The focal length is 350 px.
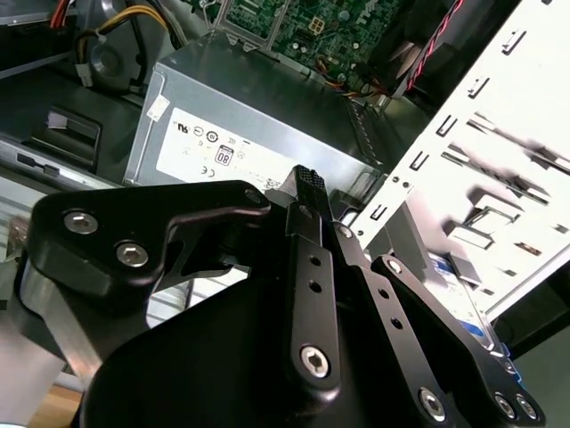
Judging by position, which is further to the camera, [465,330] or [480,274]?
[480,274]

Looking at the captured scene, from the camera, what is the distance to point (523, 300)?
1520 millimetres

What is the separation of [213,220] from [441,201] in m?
0.353

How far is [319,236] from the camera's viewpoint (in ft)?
0.372

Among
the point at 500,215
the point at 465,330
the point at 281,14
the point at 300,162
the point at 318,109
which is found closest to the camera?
the point at 465,330

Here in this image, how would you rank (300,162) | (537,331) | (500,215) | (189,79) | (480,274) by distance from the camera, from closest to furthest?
(189,79) < (300,162) < (500,215) < (480,274) < (537,331)

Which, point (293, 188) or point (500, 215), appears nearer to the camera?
point (293, 188)

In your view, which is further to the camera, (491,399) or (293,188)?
(293,188)

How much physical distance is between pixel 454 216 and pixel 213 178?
30.3 cm

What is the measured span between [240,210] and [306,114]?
142 mm

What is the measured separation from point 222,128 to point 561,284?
65.60 inches

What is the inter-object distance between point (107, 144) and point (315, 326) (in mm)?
255

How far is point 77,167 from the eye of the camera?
0.212 meters

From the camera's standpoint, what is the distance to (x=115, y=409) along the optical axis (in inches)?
2.00

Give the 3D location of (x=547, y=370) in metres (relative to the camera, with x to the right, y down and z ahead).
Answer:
(1.199, 0.720, 1.587)

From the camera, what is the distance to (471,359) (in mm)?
87

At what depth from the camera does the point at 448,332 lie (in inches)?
3.75

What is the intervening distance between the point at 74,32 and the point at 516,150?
432 millimetres

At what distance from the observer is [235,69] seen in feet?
0.761

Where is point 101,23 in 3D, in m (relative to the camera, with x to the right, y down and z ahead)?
(-0.160, -0.165, 0.304)

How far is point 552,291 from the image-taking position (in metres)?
1.483

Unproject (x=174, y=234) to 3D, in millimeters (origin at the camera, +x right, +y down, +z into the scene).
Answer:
(-28, 5, 89)

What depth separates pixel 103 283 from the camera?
6.6 centimetres
